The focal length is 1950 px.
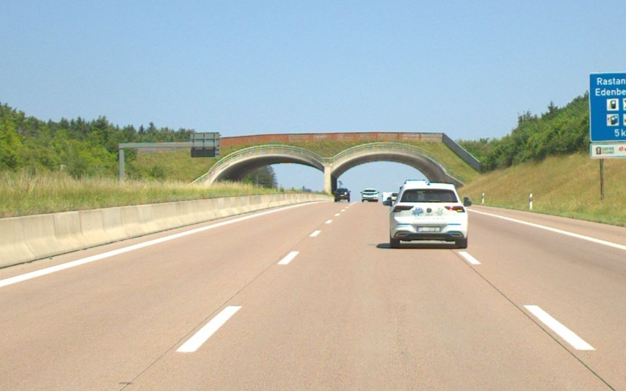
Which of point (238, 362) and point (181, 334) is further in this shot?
point (181, 334)

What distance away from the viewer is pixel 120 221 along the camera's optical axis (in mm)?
46427

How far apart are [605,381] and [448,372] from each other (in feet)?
4.33

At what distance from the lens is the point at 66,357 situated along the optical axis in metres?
16.4

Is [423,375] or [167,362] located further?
[167,362]

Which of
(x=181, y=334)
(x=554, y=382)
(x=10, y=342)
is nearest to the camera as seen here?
(x=554, y=382)

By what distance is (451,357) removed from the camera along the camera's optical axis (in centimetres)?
1642

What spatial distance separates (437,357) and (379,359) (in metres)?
0.59

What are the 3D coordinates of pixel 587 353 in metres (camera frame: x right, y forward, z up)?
(2.38, 16.84, -1.36)

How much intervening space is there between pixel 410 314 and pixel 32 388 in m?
8.30

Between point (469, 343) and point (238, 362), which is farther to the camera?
point (469, 343)

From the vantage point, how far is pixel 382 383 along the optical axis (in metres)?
14.3

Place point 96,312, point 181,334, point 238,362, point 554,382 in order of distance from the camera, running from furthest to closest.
point 96,312
point 181,334
point 238,362
point 554,382

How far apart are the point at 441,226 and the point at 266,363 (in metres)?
25.4

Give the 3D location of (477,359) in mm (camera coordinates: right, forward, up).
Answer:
(1370, 16158, -1355)

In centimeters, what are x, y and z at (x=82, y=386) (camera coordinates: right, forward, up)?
(-167, 1417, -137)

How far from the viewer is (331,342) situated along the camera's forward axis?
58.7 feet

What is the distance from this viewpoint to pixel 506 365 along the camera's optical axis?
15.7 meters

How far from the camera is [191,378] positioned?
48.3 ft

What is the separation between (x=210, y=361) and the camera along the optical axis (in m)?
15.9

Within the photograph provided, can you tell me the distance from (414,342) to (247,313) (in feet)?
13.3

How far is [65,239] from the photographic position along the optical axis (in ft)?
125

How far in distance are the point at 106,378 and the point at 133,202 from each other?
3564 cm
